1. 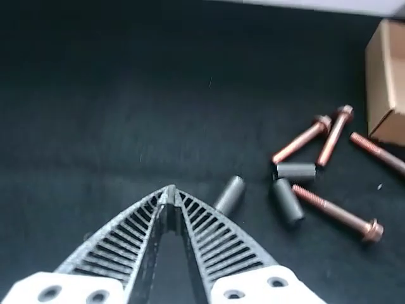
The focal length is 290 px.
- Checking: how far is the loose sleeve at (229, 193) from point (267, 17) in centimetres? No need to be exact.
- I get 30 centimeters.
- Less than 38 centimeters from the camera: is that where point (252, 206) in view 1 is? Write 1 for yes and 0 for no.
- 1
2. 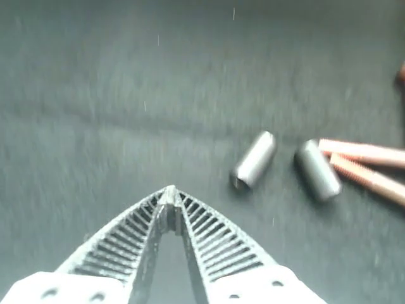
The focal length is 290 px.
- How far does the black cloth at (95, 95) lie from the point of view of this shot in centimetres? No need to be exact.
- Depth: 21 centimeters.
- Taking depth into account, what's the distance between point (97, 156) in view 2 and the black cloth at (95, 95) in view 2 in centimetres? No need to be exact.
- That's roughly 5 centimeters.
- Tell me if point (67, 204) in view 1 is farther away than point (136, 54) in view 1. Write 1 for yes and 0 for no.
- 0
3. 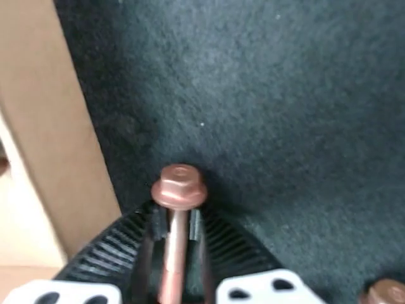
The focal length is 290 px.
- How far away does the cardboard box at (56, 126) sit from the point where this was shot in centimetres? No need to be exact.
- Looks like 11 centimeters.
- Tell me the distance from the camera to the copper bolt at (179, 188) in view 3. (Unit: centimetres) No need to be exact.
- I'd say 11 centimeters.
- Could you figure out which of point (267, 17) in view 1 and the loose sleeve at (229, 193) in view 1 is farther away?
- That's point (267, 17) in view 1.
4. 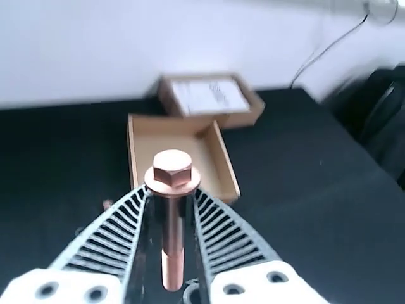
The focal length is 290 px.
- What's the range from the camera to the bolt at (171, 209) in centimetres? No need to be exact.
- Estimated at 12 centimeters.
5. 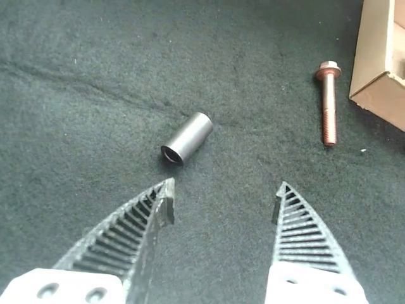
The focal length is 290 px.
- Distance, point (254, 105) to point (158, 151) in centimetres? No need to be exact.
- Approximately 9 centimeters.
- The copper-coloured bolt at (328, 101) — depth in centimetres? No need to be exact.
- Somewhere near 23 centimeters.
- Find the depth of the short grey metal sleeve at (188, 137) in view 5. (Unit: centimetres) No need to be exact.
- I'd say 18 centimeters.
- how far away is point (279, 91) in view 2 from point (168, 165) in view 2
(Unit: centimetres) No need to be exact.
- Roughly 10 centimeters in a straight line.
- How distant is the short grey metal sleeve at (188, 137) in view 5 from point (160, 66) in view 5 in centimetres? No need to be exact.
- My estimate is 7 centimeters.
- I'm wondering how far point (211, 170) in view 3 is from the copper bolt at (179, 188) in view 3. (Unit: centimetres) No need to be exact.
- Close to 3 centimeters.
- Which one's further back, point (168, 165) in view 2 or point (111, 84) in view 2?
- Point (111, 84) in view 2.
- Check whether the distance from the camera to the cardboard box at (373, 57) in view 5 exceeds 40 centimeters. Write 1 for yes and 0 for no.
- 0
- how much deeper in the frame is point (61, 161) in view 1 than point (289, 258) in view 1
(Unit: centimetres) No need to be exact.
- Roughly 5 centimeters farther from the camera.
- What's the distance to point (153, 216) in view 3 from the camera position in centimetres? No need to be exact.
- Roughly 11 centimeters from the viewpoint.
